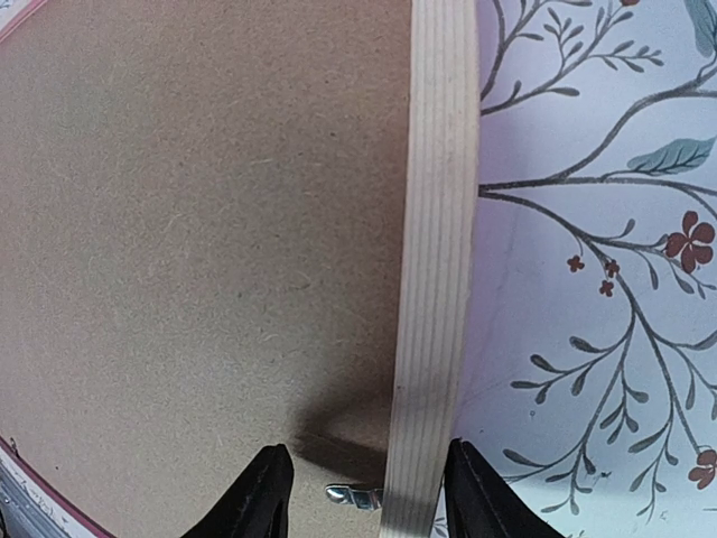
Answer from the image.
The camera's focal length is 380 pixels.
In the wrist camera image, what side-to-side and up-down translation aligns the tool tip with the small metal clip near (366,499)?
0.0 inches to the right and 1.1 inches down
